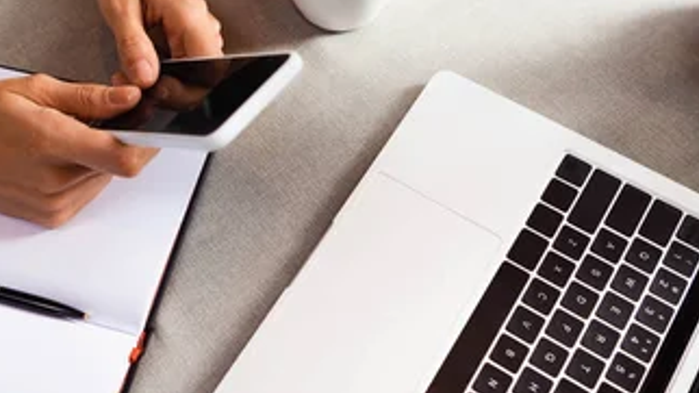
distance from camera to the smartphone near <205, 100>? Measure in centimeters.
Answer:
57.2 centimeters
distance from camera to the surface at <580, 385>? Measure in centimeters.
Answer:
58.8 centimeters
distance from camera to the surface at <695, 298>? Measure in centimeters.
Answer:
60.3 centimeters
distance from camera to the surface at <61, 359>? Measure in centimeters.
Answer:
60.0 centimeters
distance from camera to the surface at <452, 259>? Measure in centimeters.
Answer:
61.6 centimeters
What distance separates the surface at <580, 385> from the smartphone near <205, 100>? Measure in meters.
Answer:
0.238 meters
